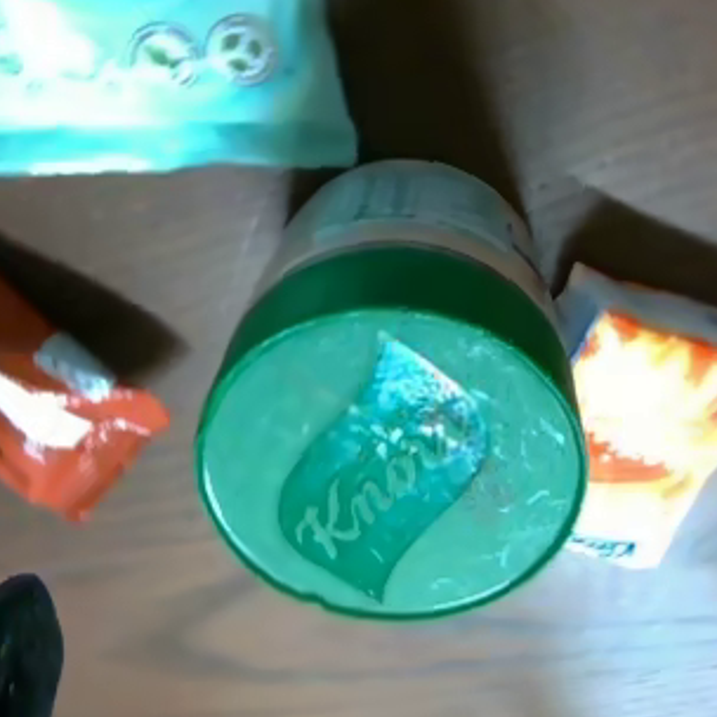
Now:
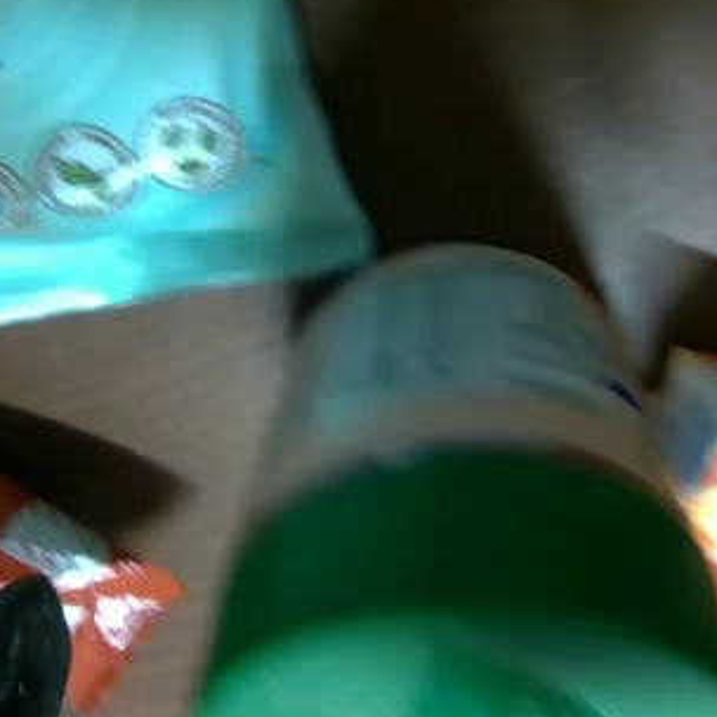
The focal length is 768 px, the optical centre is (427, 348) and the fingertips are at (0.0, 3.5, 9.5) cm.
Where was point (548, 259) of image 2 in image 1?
[487, 181]
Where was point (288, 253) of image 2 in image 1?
[296, 147]
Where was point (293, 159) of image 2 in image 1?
[311, 74]
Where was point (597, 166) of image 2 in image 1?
[530, 116]
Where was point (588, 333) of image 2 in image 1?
[507, 226]
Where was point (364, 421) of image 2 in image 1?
[343, 242]
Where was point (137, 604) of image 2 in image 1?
[133, 427]
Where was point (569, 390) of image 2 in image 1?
[485, 243]
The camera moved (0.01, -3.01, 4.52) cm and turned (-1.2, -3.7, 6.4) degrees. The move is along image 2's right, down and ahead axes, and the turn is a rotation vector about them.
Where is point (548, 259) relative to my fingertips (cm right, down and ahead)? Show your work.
In image 1: (487, 181)
Lens distortion: small
Without the rotation = (487, 181) rotated by (1.2, 3.7, -6.4) degrees = (517, 154)
Shift in y = 154 − 259 = -105 px
Pixels from centre = 154 − 348 = -194 px
Depth = (focal length × move down − pixels from centre × move ahead) ÷ shift = (768 × (-3.01) − (-194) × 4.52) ÷ (-105) = (-2311.68 − (-876.88)) ÷ (-105) = -1434.8 ÷ (-105) = 13.7 cm
Right of the camera = (x − centre x) × depth ÷ focal length = (548 − 427) × 13.7 ÷ 768 = 2.2 cm
Down from the camera = (y − centre y) × depth ÷ focal length = (259 − 348) × 13.7 ÷ 768 = -1.6 cm
From the fingertips = (right, down, depth) − fingertips = (2.2, -1.6, 13.7) − (0.0, 3.5, 9.5) = (2.2, -5.1, 4.2) cm
Would closing now pinch that exact spot? no
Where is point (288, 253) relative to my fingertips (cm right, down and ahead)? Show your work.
In image 1: (296, 147)
Lens distortion: small
Without the rotation = (296, 147) rotated by (1.2, 3.7, -6.4) degrees = (324, 145)
Shift in y = 145 − 253 = -108 px
Pixels from centre = 145 − 348 = -203 px
Depth = (focal length × move down − pixels from centre × move ahead) ÷ shift = (768 × (-3.01) − (-203) × 4.52) ÷ (-108) = (-2311.68 − (-917.56)) ÷ (-108) = -1394.12 ÷ (-108) = 12.9 cm
Right of the camera = (x − centre x) × depth ÷ focal length = (288 − 427) × 12.9 ÷ 768 = -2.3 cm
Down from the camera = (y − centre y) × depth ÷ focal length = (253 − 348) × 12.9 ÷ 768 = -1.6 cm
From the fingertips = (right, down, depth) − fingertips = (-2.3, -1.6, 12.9) − (0.0, 3.5, 9.5) = (-2.3, -5.1, 3.4) cm
Would closing now pinch that exact spot? no
